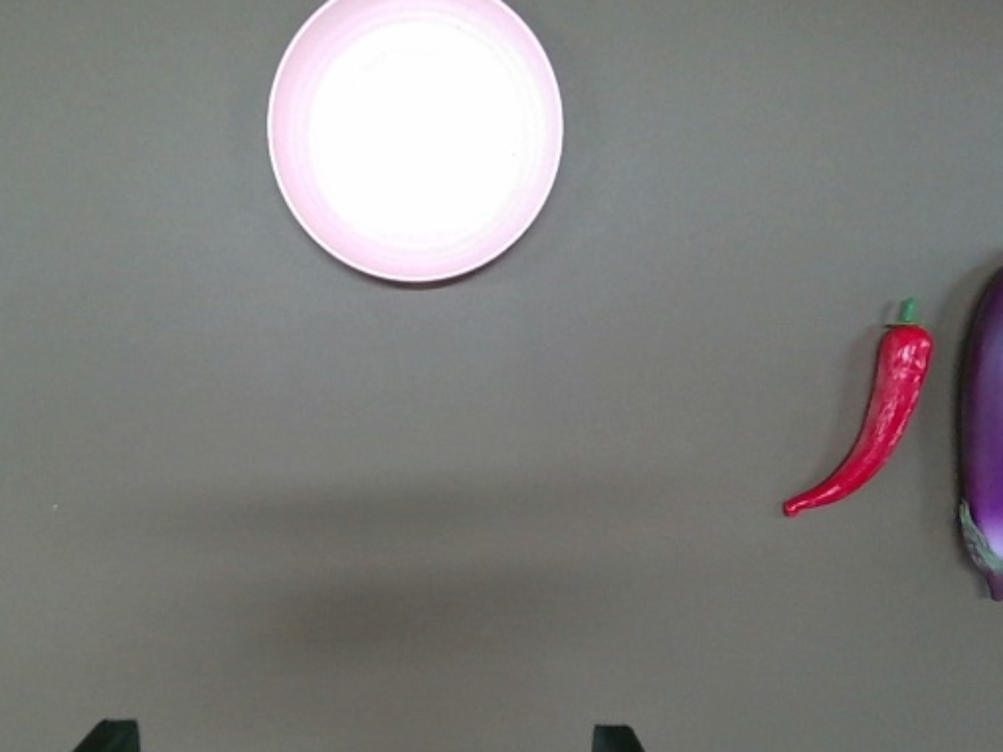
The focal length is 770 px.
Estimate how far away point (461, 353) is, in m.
0.559
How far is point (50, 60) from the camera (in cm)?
52.3
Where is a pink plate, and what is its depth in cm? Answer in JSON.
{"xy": [414, 119], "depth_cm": 52.5}
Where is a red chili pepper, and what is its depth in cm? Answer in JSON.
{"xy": [907, 347], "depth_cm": 53.8}
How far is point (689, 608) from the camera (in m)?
0.592
